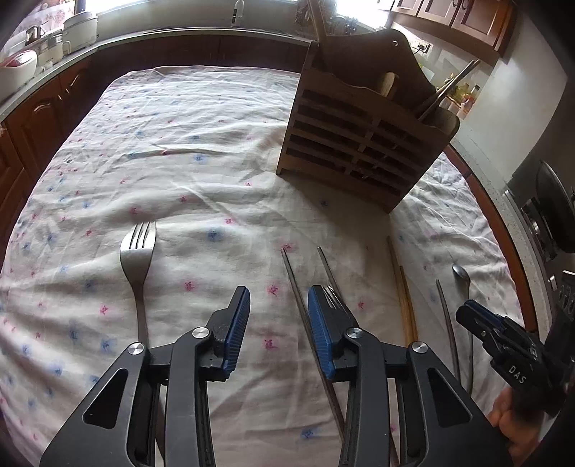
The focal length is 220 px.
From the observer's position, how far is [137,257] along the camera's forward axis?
0.436ft

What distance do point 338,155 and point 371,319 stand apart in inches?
5.87

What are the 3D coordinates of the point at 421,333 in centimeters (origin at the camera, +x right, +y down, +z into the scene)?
(13.5, 9.1, 15.9)

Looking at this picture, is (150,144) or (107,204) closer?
(107,204)

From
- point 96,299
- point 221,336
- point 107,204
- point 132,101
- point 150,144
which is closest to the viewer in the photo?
point 221,336

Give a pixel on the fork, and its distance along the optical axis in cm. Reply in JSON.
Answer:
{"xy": [138, 258], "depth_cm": 13.3}

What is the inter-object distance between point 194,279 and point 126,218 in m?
0.083

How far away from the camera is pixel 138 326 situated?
0.387 ft

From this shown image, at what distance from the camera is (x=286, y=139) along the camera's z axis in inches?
7.51

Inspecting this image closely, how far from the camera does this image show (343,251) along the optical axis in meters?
0.189

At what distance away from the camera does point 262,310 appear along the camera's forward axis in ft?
0.477

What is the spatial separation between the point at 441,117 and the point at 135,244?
291mm

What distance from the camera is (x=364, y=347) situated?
6.9 cm

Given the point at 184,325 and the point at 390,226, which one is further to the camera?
the point at 390,226

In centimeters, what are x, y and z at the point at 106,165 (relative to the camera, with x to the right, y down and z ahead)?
(-18.5, -7.6, 18.1)

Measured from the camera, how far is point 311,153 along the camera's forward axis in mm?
199

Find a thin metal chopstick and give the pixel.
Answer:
(303, 314)

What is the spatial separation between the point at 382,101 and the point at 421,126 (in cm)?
4.3

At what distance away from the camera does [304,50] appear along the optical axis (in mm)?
829
